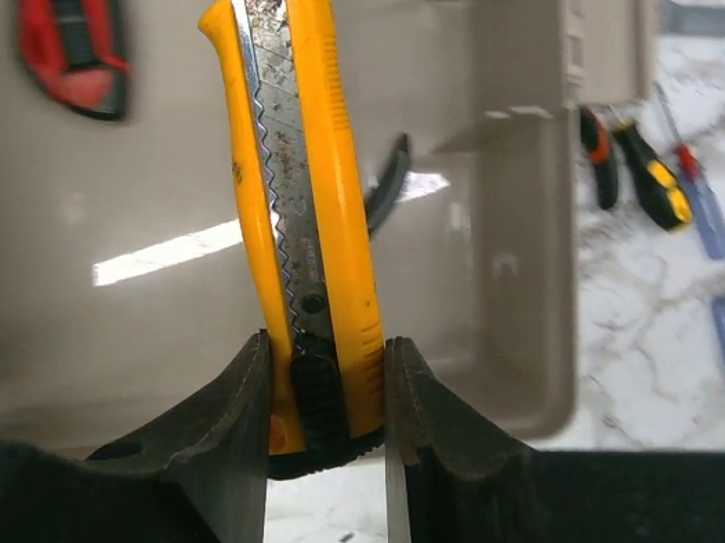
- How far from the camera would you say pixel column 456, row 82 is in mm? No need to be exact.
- Approx. 362 mm
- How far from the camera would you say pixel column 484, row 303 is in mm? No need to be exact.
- Approx. 359 mm
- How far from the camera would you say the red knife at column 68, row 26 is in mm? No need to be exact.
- Approx. 201 mm
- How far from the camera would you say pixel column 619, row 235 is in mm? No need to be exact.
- Approx. 385 mm
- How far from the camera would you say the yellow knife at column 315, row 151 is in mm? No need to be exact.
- Approx. 126 mm
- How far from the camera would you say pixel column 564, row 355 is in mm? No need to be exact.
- Approx. 271 mm
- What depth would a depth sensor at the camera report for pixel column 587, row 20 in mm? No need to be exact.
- Approx. 280 mm
